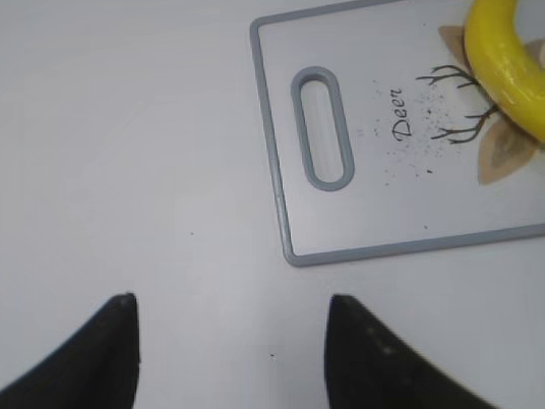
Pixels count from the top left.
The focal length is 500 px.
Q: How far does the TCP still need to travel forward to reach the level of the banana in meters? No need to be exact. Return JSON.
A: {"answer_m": 0.29}
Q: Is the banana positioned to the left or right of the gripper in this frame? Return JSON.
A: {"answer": "right"}
